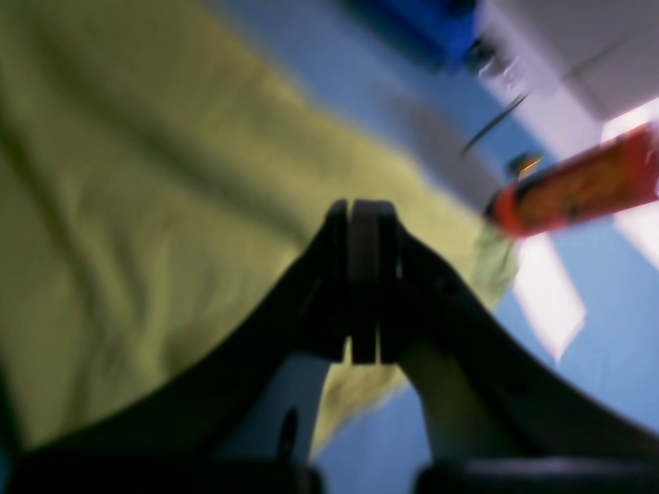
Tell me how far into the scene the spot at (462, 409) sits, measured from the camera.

63 millimeters

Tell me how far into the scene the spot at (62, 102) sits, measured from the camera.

239 millimeters

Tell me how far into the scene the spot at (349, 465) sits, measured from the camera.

265 millimeters

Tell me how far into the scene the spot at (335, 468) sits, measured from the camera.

261 millimeters

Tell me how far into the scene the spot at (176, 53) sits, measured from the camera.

272 millimeters

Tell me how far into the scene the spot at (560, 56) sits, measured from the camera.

461 millimeters

